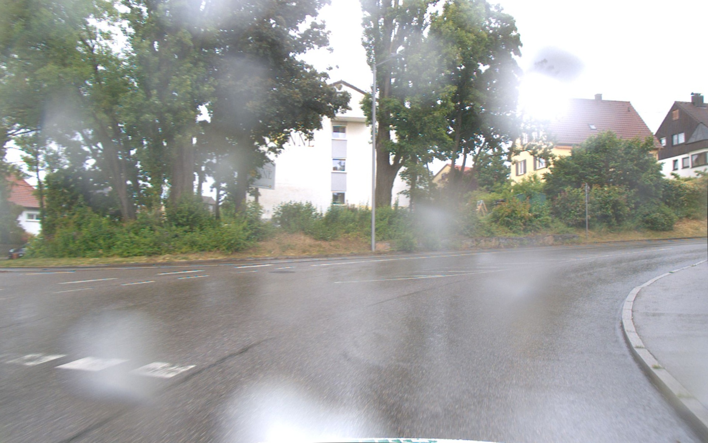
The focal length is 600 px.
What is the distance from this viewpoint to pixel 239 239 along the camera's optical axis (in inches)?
879

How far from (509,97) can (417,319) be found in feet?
93.2

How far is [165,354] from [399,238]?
849 inches

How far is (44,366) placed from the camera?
5832 millimetres

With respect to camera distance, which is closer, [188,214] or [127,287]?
[127,287]

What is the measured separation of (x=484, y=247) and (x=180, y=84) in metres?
16.4

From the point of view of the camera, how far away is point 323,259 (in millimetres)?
22313

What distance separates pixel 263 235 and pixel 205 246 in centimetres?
270

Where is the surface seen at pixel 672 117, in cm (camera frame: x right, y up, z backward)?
(3384, 1032, -6445)

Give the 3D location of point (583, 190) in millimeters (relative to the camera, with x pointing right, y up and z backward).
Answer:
(13288, 1534, -35309)

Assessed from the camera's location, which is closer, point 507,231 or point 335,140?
point 507,231

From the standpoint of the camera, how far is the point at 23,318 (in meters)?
8.51

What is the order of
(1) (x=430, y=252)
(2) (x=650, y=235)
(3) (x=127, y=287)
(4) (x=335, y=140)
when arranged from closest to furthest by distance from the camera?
1. (3) (x=127, y=287)
2. (1) (x=430, y=252)
3. (2) (x=650, y=235)
4. (4) (x=335, y=140)

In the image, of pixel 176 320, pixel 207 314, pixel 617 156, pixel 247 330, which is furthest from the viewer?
pixel 617 156

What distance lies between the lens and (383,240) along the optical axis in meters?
27.3

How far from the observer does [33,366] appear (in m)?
5.87

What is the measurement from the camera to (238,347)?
22.6 ft

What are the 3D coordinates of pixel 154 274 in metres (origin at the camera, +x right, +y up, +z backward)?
(-5.70, -1.48, -16.53)

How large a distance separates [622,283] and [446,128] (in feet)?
68.0

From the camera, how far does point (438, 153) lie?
33.2 metres

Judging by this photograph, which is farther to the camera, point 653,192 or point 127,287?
point 653,192

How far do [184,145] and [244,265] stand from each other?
5.45 m

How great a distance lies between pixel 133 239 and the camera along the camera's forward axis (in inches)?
911
